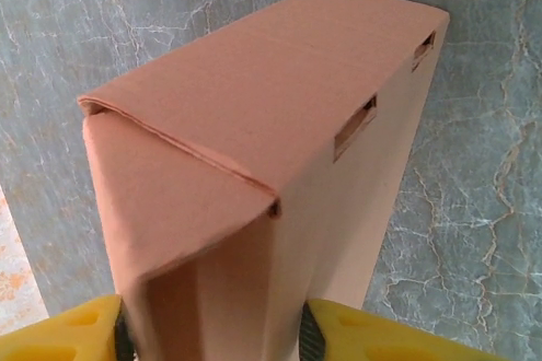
* **Camera frame vertical offset sign from the gripper axis for the paper box near (249, 154):** Up
